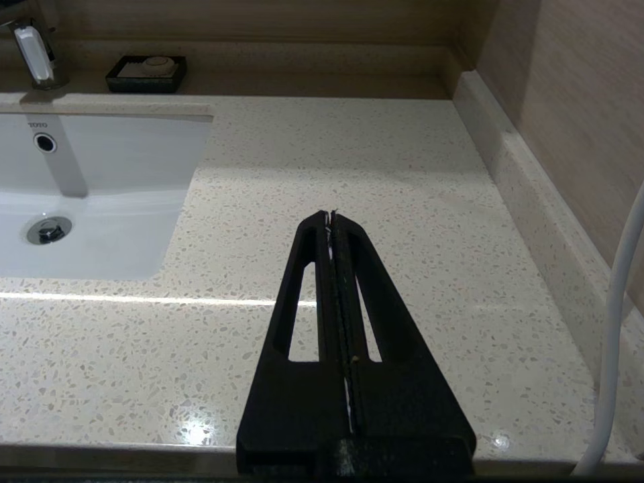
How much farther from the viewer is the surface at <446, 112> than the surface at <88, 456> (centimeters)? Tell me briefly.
Close to 26 centimetres.

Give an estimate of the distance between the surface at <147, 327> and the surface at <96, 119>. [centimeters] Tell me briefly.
Roughly 36 centimetres.

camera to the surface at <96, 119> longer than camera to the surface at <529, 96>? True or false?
True.

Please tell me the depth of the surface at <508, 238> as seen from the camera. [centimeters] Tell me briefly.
Maybe 35 centimetres.

